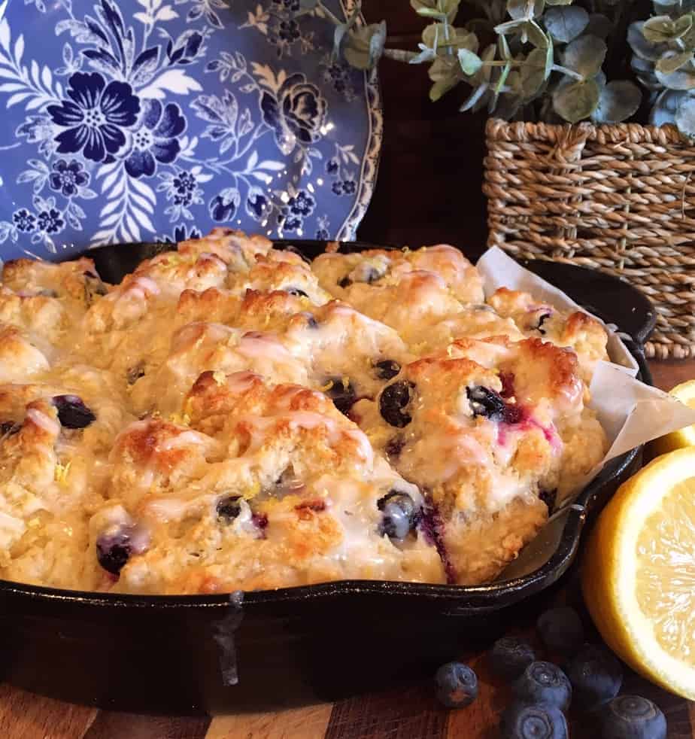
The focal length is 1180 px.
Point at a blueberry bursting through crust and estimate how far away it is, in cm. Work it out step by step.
Location: (397, 514)
Edges: (396, 490), (399, 538)
Size in the image = sqrt((399 - 396)^2 + (538 - 490)^2) = 48 px
True size ≈ 1.2 cm
Depth = focal length * true size / size in the image = 1180 * 1.2 / 48 = 29.5 cm
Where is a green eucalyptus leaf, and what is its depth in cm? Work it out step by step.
Location: (532, 73)
Edges: (526, 99), (538, 49)
Size in the image = sqrt((538 - 526)^2 + (99 - 49)^2) = 51 px
True size ≈ 1.9 cm
Depth = focal length * true size / size in the image = 1180 * 1.9 / 51 = 44.0 cm
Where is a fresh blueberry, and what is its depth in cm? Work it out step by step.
Location: (594, 676)
Edges: (592, 710), (594, 645)
Size in the image = sqrt((594 - 592)^2 + (710 - 645)^2) = 65 px
True size ≈ 1.7 cm
Depth = focal length * true size / size in the image = 1180 * 1.7 / 65 = 30.9 cm
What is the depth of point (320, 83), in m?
0.519
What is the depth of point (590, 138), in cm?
43.3
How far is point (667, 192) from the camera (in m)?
0.442
